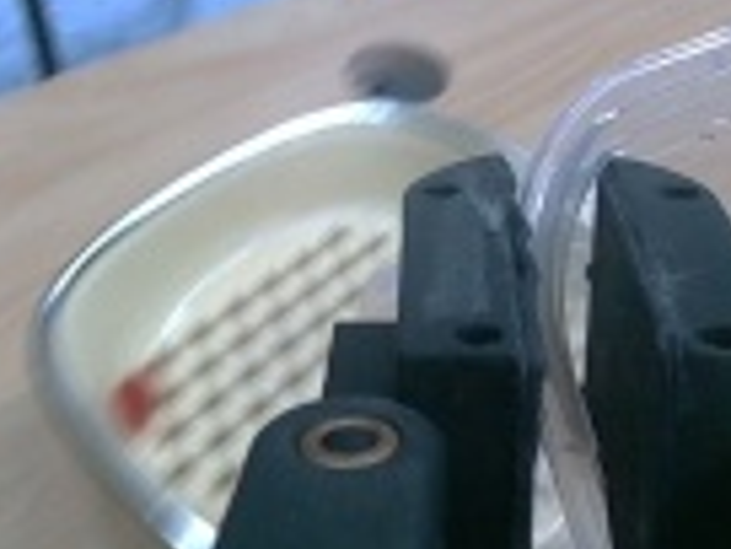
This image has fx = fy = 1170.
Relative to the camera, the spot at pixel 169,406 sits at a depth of 0.292 m.
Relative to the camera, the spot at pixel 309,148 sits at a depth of 0.327 m.
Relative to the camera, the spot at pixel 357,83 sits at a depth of 0.551 m.
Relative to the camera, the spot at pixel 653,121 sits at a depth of 0.159 m.
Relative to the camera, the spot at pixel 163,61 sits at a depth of 0.553 m.
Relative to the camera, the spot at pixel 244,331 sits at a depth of 0.310 m.
